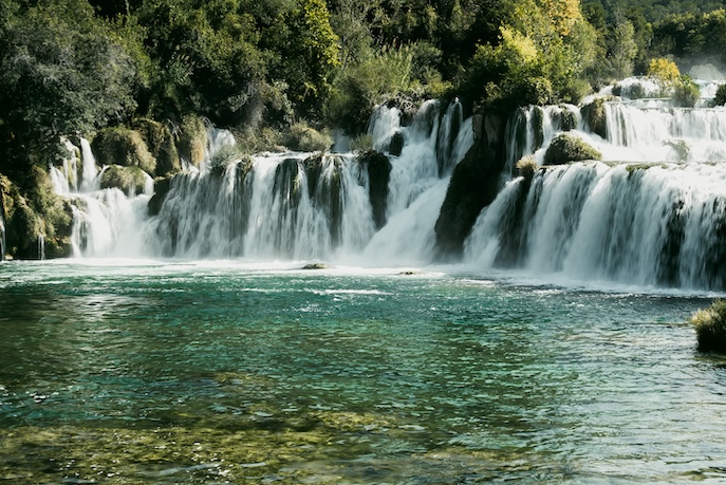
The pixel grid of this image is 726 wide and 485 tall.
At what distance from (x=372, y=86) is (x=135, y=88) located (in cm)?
1136

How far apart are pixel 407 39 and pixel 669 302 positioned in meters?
40.3

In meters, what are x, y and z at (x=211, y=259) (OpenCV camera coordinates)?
(-5.95, 0.59, 38.38)

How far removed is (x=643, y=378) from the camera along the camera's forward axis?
41.8 ft

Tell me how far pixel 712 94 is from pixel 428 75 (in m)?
17.6

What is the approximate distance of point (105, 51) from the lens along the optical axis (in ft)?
127

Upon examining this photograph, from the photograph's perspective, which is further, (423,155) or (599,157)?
(423,155)

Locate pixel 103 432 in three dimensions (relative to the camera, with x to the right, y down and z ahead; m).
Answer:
(-2.77, 2.03, 10.78)

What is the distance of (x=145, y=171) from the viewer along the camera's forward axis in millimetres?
41215

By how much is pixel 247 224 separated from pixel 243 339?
2198 centimetres

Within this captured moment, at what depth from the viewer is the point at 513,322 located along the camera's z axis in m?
18.8

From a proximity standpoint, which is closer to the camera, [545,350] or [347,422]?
[347,422]

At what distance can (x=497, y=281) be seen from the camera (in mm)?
27295

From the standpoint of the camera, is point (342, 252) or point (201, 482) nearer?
point (201, 482)

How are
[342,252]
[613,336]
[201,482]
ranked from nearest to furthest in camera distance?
[201,482] → [613,336] → [342,252]

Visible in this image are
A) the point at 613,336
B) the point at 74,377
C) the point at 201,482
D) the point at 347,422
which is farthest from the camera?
the point at 613,336

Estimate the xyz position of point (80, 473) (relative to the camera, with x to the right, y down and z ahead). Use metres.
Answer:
(-2.56, 2.11, 9.25)

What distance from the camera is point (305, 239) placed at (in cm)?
3821

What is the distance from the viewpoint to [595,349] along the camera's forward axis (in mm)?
15371

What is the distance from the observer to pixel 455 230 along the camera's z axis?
35053mm

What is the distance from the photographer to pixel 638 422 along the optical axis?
34.3 ft

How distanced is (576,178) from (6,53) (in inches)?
863

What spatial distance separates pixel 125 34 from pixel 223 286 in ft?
71.5
